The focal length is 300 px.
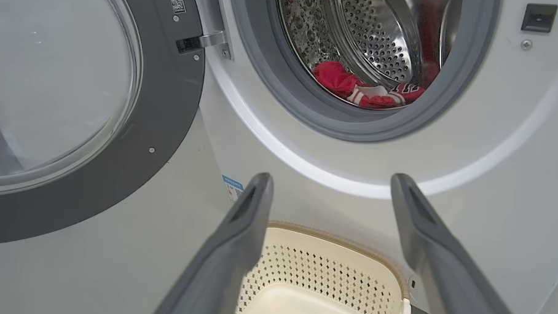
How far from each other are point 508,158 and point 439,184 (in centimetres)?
7.9

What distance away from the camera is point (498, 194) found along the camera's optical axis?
262 mm

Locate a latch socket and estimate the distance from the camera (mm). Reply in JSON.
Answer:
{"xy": [539, 16], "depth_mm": 193}

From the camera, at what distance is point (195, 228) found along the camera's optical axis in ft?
2.281

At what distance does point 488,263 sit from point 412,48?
0.441 metres

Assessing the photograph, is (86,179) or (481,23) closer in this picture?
(481,23)

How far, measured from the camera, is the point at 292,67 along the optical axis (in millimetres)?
437

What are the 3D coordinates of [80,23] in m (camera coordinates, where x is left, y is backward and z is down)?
(0.197, -0.318, -0.133)

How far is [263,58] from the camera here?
405 millimetres

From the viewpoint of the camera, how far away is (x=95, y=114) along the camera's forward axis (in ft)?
1.170

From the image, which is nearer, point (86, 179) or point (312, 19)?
point (86, 179)

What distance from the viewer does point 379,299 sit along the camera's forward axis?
40.9 centimetres

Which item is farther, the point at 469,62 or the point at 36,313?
the point at 36,313

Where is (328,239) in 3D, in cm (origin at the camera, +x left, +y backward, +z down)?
(-7.2, -44.0, 12.1)

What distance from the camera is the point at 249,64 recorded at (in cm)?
42.6

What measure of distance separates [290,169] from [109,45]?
0.869 ft

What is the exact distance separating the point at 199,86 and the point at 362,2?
38.9 centimetres

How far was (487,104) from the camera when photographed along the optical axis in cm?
24.6
